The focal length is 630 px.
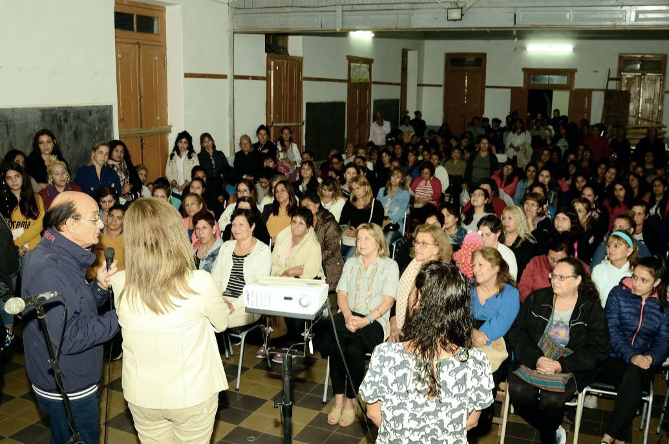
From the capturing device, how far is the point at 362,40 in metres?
13.8

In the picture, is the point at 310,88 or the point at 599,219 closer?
the point at 599,219

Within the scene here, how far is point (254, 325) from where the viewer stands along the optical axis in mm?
4551

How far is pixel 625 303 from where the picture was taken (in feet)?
12.3

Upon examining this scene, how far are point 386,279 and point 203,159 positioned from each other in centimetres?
505

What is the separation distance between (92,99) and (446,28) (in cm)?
443

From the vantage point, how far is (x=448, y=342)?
218 cm

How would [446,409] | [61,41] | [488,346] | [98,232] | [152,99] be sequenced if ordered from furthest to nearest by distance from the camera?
1. [152,99]
2. [61,41]
3. [488,346]
4. [98,232]
5. [446,409]

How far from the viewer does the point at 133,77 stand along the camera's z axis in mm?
7879

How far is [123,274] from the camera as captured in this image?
2.35 m

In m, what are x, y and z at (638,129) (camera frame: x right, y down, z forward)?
(7.28, -2.22, 15.16)

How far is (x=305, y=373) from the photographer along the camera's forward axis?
15.1ft

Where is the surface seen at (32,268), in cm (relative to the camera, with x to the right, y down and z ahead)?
(-117, 18, 245)

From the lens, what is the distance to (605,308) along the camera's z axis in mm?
3854

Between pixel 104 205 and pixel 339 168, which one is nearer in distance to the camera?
pixel 104 205

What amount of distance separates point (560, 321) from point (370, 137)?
1132cm

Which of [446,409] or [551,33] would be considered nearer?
[446,409]

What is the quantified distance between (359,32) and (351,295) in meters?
10.4

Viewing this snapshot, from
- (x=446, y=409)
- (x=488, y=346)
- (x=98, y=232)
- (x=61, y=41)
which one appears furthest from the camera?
(x=61, y=41)

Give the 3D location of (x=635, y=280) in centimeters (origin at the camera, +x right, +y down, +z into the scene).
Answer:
(177, 34, 372)

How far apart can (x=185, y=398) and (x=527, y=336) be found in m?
2.17

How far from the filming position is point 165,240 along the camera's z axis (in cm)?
223

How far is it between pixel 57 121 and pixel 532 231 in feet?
16.1
